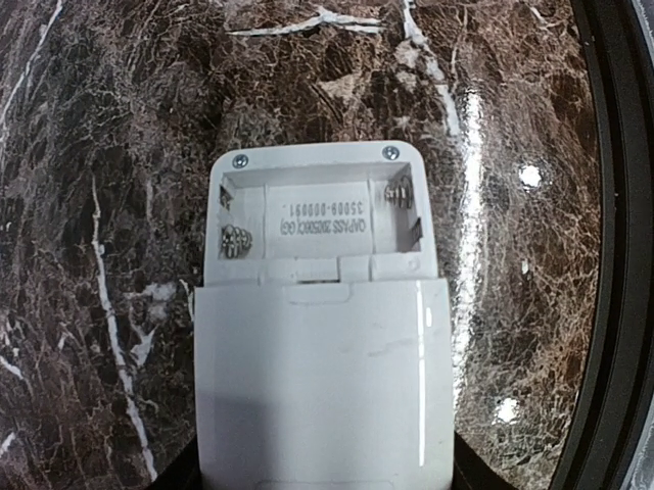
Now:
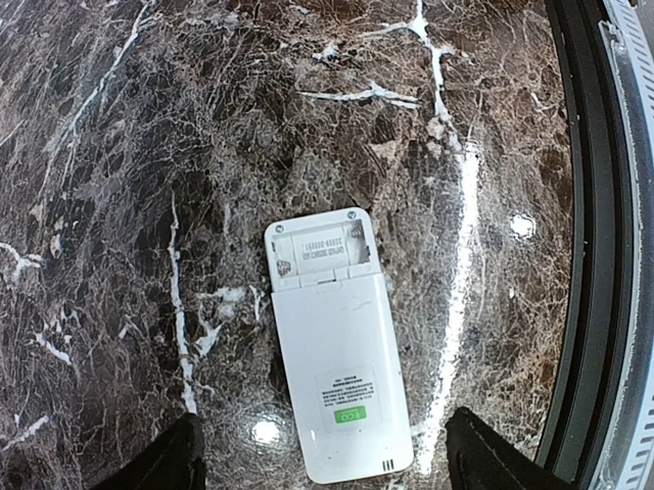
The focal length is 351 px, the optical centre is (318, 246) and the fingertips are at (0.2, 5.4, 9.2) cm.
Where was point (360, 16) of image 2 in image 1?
out of view
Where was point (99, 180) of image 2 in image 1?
[26, 173]
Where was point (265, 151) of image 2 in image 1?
[189, 110]
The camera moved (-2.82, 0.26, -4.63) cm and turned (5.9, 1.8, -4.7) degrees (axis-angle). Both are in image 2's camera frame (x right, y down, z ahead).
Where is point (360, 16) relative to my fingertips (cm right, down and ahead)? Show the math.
In image 1: out of view, so can't triangulate
Estimated depth ~ 20.7 cm
Right of the camera ~ 2.9 cm
Down from the camera ~ -16.0 cm
From the fingertips = (right, down, depth) - fingertips = (2.9, -16.0, 20.7) - (0.2, 5.4, 9.2) = (2.7, -21.4, 11.5) cm
Is that point where the fingertips would close? no
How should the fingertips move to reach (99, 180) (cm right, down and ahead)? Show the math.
In image 1: (26, 173)
Lens distortion: too large to triangulate
Estimated depth ~ 19.8 cm
Right of the camera ~ -14.4 cm
Down from the camera ~ -4.4 cm
From the fingertips = (right, down, depth) - fingertips = (-14.4, -4.4, 19.8) - (0.2, 5.4, 9.2) = (-14.6, -9.8, 10.6) cm
Is that point where the fingertips would close? no
